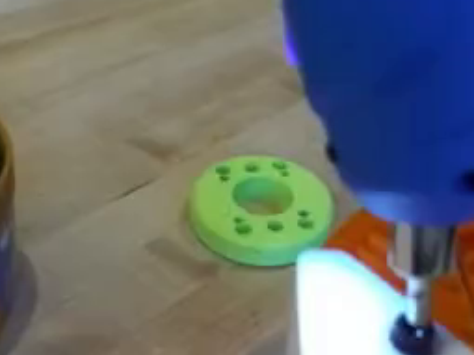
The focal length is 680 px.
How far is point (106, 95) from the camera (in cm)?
52.9
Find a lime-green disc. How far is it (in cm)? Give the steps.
Position in the image: (261, 203)
Endpoints: (188, 210), (333, 210)
Span in pixels = 333 - 188 = 145 px
Actual span ≈ 8.8 cm
Depth = focal length * actual span / span in pixels = 680 * 8.8 / 145 = 41.3 cm
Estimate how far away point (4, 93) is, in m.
0.517
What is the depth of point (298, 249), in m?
0.392
